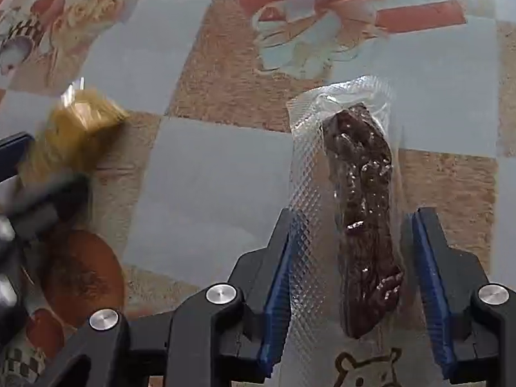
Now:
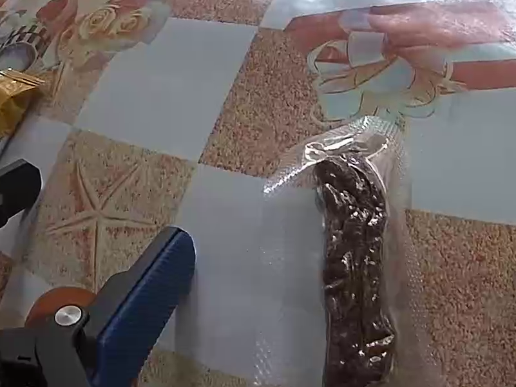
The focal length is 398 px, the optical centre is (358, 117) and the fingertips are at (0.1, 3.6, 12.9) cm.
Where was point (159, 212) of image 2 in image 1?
[136, 159]
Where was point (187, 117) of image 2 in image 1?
[155, 80]
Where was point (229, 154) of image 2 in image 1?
[188, 106]
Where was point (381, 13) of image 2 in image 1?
out of view
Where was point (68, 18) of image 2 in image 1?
[58, 9]
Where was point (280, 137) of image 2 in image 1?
[228, 87]
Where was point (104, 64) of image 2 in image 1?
[89, 44]
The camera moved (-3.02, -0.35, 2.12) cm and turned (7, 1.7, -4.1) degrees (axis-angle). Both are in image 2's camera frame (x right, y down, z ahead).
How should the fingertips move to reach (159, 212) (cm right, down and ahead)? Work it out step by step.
In image 1: (136, 159)
Lens distortion: too large to triangulate
Depth by eye ≈ 11.6 cm
Right of the camera ≈ -6.5 cm
Down from the camera ≈ 3.1 cm
From the fingertips = (right, down, depth) − fingertips = (-6.5, 3.1, 11.6) − (0.1, 3.6, 12.9) = (-6.6, -0.5, -1.3) cm
Would closing now pinch that exact spot? no
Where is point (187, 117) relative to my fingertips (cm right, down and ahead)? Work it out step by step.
In image 1: (155, 80)
Lens distortion: too large to triangulate
Depth by eye ≈ 13.5 cm
Right of the camera ≈ -6.2 cm
Down from the camera ≈ 0.0 cm
From the fingertips = (right, down, depth) − fingertips = (-6.2, 0.0, 13.5) − (0.1, 3.6, 12.9) = (-6.3, -3.6, 0.6) cm
Would closing now pinch that exact spot? no
